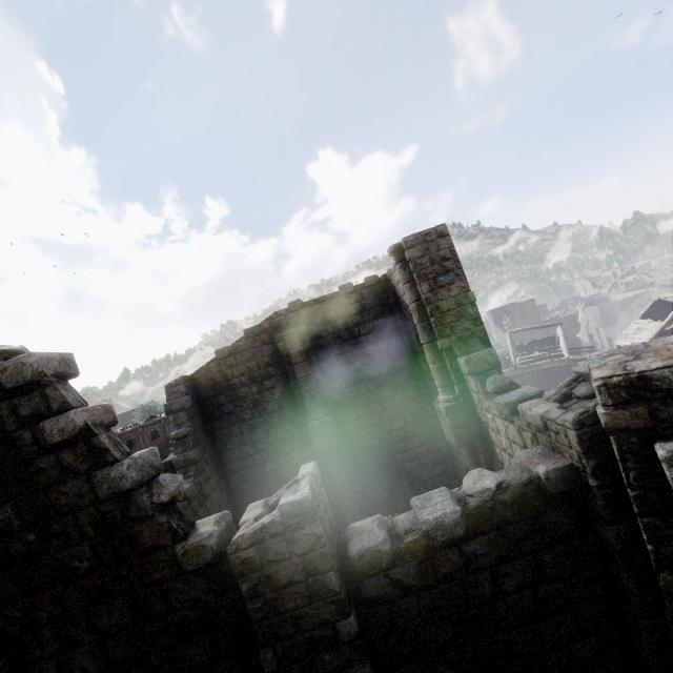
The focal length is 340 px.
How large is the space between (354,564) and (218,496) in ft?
32.8

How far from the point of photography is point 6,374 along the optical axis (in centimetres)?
492

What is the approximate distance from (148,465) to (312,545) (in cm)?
286

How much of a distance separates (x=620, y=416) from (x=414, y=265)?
20.7 feet

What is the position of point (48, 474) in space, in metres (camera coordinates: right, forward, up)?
(-4.24, 4.96, -2.04)

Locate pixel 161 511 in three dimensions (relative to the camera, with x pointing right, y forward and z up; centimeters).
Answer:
(-259, 497, -259)

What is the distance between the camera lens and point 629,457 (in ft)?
12.7

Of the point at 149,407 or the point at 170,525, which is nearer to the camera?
the point at 170,525

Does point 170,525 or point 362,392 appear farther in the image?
point 362,392

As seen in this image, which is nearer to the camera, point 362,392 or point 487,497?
point 487,497

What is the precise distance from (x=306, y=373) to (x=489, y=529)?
957 centimetres

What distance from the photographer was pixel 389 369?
14328mm

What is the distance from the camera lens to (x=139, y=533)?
4965mm

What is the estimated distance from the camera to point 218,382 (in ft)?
47.0

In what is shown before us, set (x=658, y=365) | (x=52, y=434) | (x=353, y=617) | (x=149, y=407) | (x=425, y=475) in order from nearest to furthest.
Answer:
(x=658, y=365) → (x=353, y=617) → (x=52, y=434) → (x=425, y=475) → (x=149, y=407)

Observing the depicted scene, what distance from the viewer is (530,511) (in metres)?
4.88

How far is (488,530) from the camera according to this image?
4918mm

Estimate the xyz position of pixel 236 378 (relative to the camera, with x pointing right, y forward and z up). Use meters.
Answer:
(-4.28, 14.34, -1.77)

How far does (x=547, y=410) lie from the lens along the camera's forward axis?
5227 mm

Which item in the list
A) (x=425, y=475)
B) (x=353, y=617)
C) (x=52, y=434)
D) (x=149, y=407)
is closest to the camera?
(x=353, y=617)

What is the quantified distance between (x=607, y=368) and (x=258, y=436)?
12.8 meters

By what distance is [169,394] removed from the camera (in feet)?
43.5

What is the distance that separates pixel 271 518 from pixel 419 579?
2.38 metres
